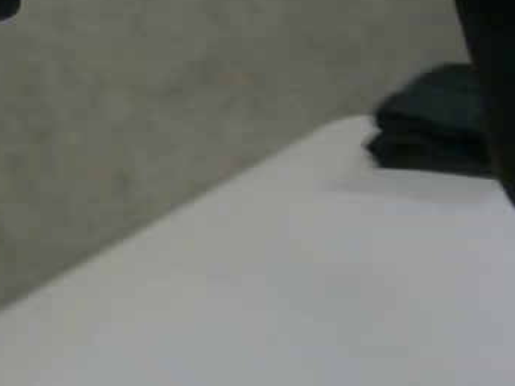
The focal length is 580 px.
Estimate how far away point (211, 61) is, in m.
0.846
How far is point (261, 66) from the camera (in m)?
0.906
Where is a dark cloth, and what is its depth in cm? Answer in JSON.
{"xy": [431, 125], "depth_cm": 63.3}
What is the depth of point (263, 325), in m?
0.472
